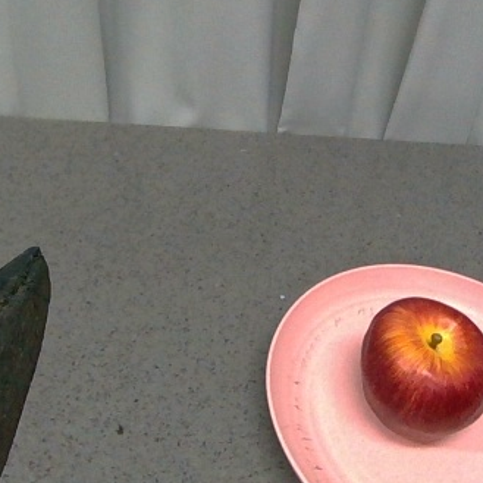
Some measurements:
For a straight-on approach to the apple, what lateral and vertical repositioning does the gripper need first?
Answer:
right by 101 mm, then down by 204 mm
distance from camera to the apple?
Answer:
about 338 mm
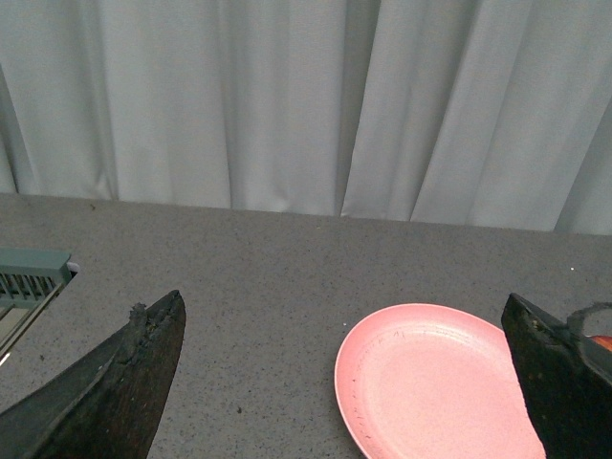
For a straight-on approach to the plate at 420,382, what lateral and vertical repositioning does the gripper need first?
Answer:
right by 112 mm, then down by 268 mm
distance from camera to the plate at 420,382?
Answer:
about 402 mm
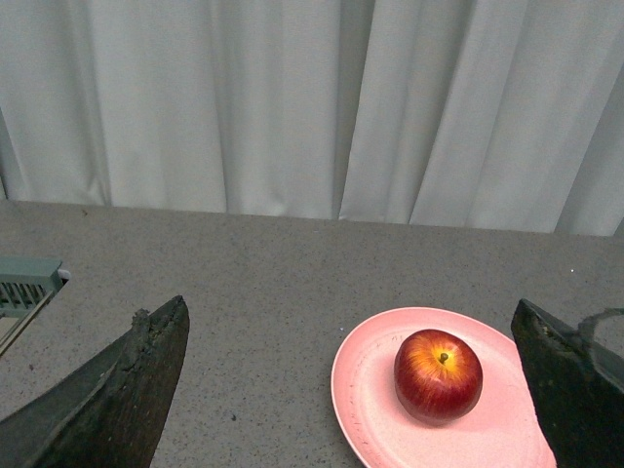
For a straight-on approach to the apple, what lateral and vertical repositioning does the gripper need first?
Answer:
right by 100 mm, then down by 204 mm
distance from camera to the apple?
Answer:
about 337 mm
